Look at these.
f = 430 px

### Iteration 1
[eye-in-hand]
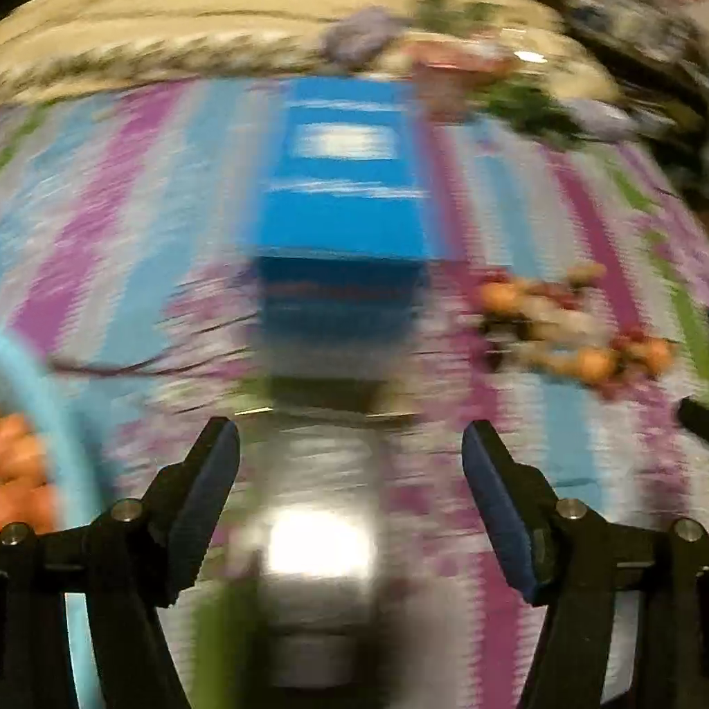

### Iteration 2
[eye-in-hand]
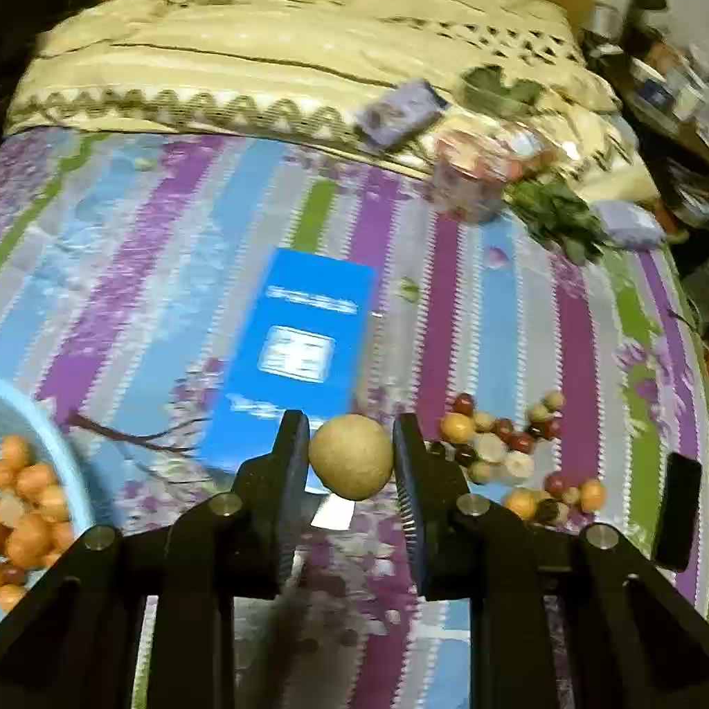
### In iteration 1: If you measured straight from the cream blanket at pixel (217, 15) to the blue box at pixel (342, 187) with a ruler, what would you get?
73.0cm

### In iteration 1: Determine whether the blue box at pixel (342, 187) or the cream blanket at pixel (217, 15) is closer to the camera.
the blue box

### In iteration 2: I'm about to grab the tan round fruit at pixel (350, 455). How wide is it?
2.3cm

